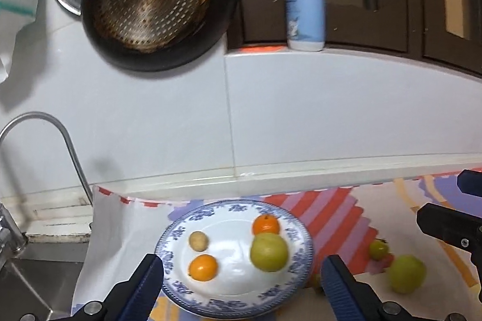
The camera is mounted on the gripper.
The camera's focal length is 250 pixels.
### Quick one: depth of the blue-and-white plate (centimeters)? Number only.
28.7

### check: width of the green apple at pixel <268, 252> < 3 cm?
No

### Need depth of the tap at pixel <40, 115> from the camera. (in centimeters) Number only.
23.2

